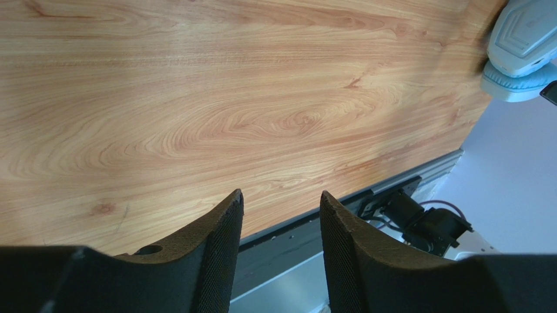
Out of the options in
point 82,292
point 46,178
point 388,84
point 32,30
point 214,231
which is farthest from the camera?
point 388,84

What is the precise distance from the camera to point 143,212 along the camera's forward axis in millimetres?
244

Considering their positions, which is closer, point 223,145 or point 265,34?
point 265,34

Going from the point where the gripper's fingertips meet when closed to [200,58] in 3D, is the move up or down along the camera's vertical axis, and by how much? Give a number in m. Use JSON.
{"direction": "up", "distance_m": 0.088}

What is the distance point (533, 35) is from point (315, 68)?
325mm

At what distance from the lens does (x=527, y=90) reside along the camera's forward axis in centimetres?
42.1

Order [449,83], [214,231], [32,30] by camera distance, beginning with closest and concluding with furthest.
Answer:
1. [214,231]
2. [32,30]
3. [449,83]

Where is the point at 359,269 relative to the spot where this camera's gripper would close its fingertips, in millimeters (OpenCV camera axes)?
(21, 10, -76)

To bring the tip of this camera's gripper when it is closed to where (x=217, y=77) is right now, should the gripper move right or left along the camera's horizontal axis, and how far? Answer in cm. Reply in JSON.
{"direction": "left", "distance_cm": 4.7}

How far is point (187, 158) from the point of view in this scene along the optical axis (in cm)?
23.7

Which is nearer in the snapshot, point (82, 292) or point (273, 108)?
point (82, 292)

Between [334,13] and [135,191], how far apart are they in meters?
0.220

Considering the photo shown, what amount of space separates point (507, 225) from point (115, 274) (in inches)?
34.88

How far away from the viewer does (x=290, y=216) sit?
15.90 inches

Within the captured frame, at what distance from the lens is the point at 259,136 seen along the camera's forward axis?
0.272 meters

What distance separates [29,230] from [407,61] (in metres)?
0.397

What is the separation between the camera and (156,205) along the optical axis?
248mm

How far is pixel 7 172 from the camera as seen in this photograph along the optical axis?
16.6 centimetres

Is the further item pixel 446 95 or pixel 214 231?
pixel 446 95

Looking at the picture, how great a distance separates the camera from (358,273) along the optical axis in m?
0.075

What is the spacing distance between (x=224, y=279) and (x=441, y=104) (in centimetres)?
49.9

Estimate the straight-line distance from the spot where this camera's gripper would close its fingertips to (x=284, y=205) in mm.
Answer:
231

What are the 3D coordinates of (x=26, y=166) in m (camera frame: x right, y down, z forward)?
(-0.156, 0.004, 0.170)

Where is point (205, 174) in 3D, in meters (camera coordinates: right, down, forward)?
(-0.071, 0.014, 0.261)

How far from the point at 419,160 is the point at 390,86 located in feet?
0.975

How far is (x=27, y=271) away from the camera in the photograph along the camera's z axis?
0.104 feet

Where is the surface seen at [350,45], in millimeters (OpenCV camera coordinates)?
(65, -109, 269)
